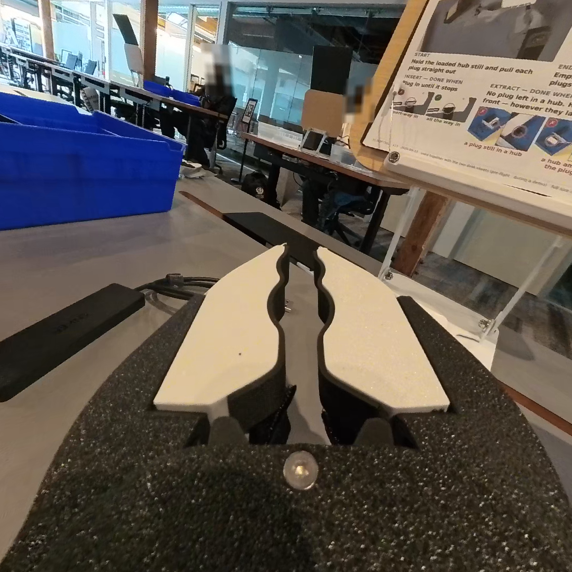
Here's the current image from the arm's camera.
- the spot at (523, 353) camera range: 0.340 m
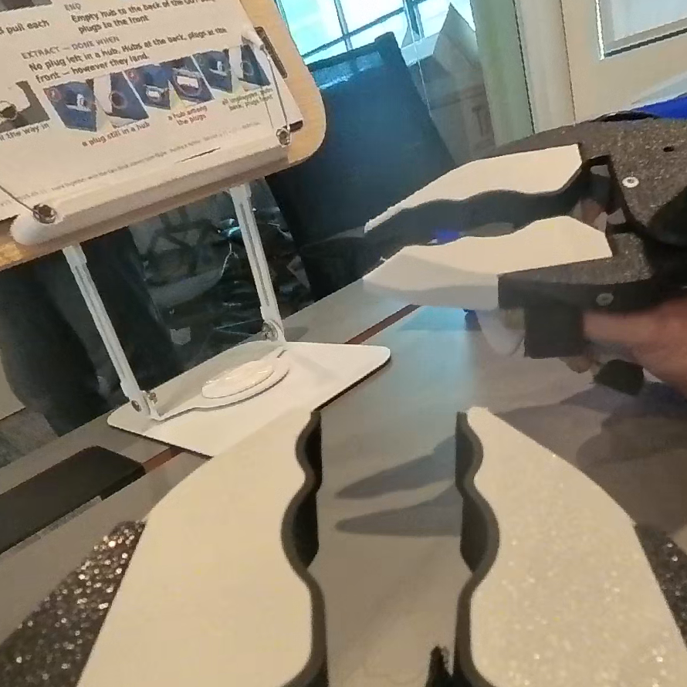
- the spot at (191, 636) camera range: 0.072 m
